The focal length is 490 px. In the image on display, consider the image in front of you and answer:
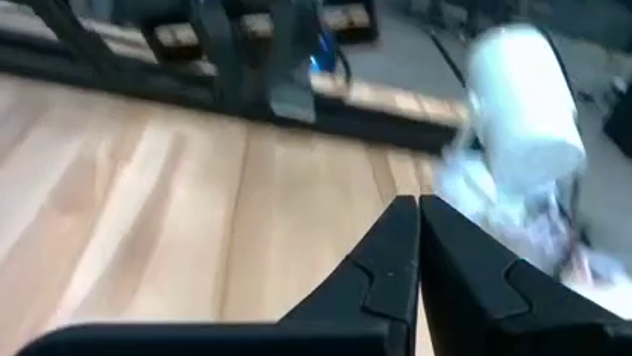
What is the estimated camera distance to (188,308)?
35.6 centimetres

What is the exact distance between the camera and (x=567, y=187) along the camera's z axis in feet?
1.52

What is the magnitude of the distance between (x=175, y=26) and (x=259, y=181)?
0.543 feet

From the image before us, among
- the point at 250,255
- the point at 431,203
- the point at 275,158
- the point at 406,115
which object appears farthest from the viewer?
the point at 406,115

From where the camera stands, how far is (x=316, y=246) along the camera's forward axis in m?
0.44

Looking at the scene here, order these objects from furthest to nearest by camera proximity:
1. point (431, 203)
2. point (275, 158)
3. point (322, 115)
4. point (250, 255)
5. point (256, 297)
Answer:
point (322, 115), point (275, 158), point (250, 255), point (256, 297), point (431, 203)

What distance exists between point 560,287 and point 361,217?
1.381ft

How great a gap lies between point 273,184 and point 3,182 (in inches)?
8.46

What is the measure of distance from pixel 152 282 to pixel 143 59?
1.025 ft

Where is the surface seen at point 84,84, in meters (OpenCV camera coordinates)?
(-0.243, -0.101, 0.551)

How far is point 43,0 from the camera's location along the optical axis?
1.649 feet

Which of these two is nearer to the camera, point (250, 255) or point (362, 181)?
point (250, 255)

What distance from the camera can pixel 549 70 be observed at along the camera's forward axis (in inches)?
18.47

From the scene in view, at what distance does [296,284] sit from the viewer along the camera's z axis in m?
0.40

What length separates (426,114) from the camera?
0.69 metres

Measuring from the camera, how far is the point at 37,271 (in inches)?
13.99

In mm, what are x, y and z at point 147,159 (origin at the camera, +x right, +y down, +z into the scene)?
(-153, -18, 481)

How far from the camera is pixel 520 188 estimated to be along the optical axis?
466 mm

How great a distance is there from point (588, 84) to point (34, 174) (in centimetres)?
396.7

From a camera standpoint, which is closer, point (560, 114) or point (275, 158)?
point (560, 114)

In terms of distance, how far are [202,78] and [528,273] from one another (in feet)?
1.86

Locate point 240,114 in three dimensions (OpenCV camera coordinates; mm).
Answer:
(-86, -75, 587)
